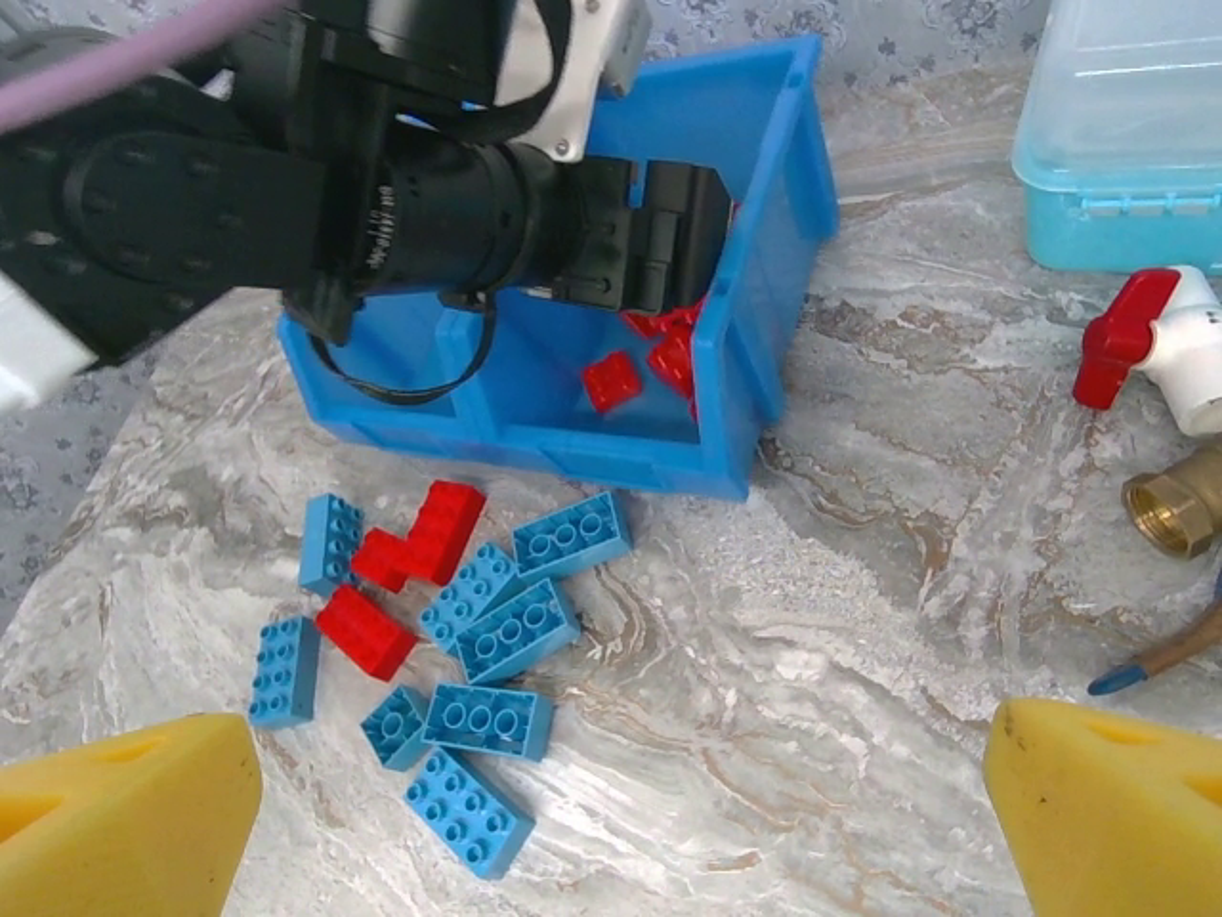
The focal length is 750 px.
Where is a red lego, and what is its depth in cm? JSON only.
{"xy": [371, 639], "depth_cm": 44.2}
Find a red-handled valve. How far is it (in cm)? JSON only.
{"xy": [1117, 342], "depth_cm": 32.8}
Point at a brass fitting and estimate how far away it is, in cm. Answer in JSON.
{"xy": [1173, 507], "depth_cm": 29.6}
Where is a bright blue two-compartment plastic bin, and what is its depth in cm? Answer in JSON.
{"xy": [736, 113], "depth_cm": 43.0}
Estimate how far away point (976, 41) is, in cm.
50.3
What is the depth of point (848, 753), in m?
0.330
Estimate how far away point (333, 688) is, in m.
0.459
